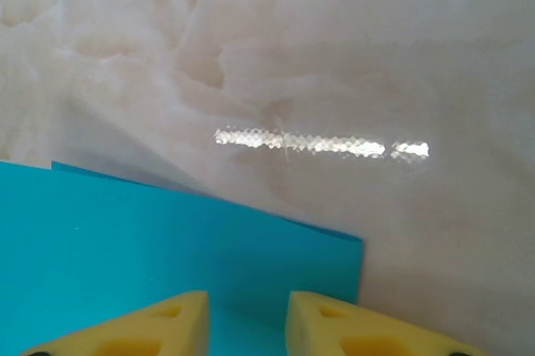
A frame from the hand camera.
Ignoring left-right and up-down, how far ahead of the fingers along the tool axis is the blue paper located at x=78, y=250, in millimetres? 21
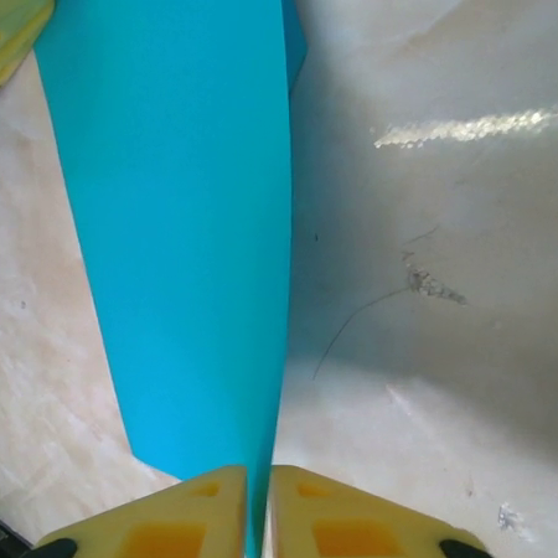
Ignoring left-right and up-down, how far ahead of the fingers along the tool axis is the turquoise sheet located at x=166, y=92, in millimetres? 61
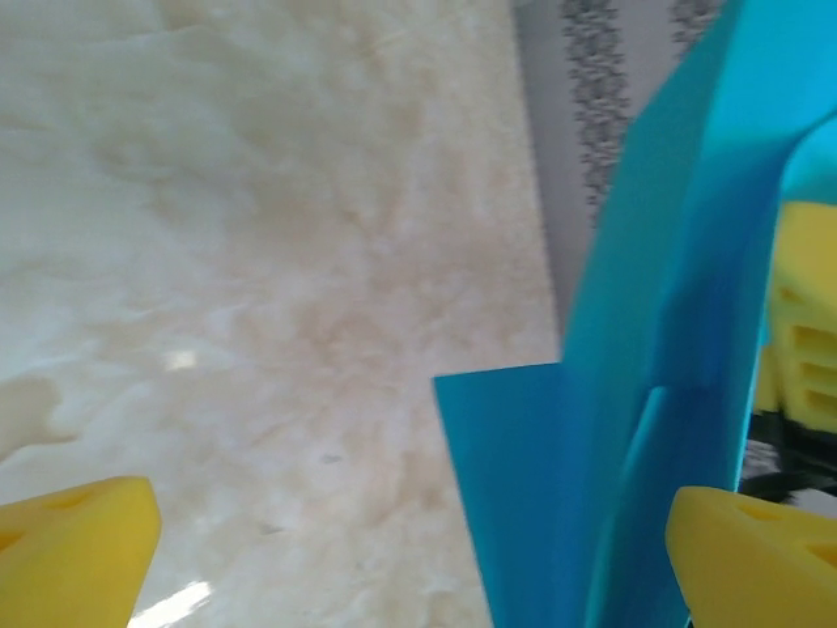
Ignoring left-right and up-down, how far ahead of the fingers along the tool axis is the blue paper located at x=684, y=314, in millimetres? 37
